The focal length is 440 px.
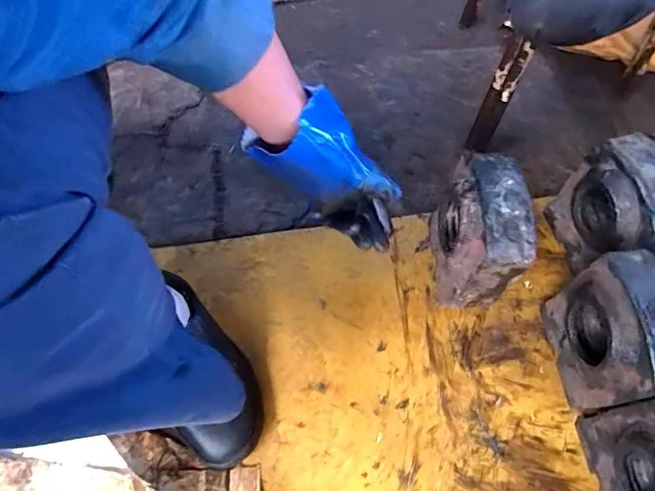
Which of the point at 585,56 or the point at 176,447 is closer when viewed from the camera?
the point at 176,447

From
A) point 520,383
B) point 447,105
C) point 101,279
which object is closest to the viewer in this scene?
point 101,279

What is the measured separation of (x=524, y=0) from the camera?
0.535 meters

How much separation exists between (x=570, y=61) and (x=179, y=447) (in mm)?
937

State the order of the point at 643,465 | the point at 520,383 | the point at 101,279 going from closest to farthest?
the point at 101,279
the point at 643,465
the point at 520,383

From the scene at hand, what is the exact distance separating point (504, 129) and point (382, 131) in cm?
21.4

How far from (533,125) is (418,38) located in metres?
0.293

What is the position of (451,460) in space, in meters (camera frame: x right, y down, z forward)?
(0.156, 0.271, 0.529)

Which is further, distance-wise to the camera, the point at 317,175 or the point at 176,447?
the point at 176,447

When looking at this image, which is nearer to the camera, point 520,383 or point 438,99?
point 520,383

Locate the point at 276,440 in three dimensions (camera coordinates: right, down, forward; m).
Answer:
(-0.064, 0.249, 0.553)

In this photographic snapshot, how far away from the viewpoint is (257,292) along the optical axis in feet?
2.100

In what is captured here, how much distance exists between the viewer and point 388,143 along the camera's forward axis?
2.500 ft

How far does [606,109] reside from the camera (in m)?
0.776

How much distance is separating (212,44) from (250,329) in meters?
0.381

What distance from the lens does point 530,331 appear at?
1.961ft

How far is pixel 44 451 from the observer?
539 millimetres

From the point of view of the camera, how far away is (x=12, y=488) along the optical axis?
527 millimetres

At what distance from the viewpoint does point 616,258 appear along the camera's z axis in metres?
0.464

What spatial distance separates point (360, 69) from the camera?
83.5cm

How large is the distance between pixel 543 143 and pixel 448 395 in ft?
1.538

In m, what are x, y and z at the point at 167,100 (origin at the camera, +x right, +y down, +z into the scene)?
(-0.284, -0.259, 0.821)

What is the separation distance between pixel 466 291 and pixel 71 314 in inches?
18.15
